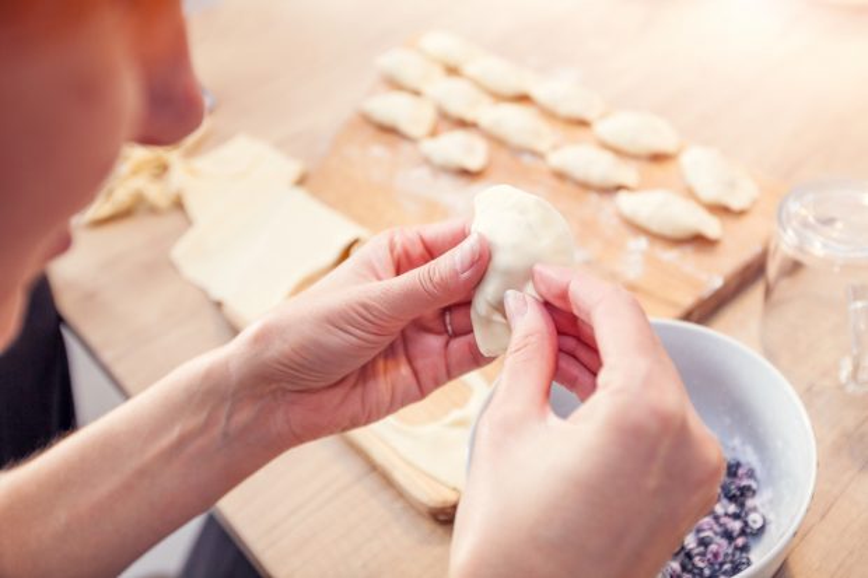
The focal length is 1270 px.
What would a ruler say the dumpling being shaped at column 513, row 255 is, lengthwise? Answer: around 8.0 cm
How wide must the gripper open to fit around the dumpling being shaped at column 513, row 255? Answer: around 5.2 cm
